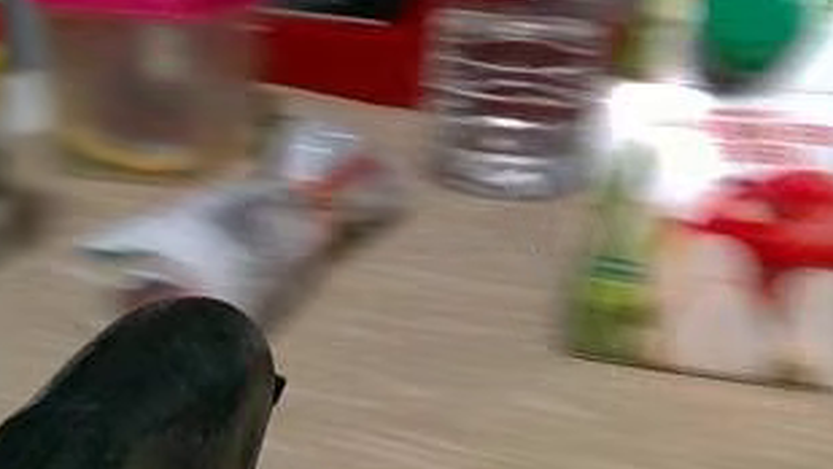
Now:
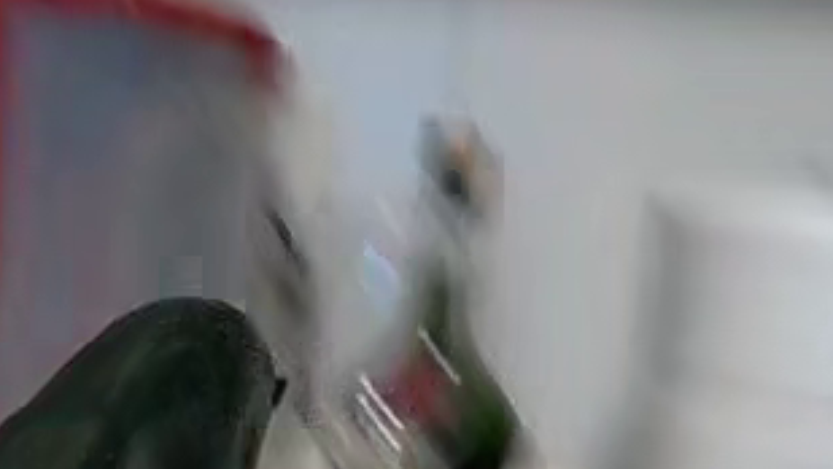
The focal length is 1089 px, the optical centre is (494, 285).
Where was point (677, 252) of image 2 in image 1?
out of view
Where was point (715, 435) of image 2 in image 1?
out of view
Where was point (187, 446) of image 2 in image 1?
on the gripper
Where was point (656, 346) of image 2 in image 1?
out of view
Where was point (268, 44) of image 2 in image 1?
out of view
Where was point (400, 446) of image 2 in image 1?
out of view
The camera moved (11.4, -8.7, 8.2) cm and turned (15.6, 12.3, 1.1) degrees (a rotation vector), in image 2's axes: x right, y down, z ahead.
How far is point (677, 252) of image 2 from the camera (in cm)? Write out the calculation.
In image 1: out of view, so can't triangulate
Depth by eye ≈ 45.3 cm
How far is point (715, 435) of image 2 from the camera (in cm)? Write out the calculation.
In image 1: out of view, so can't triangulate
Depth by eye ≈ 41.9 cm
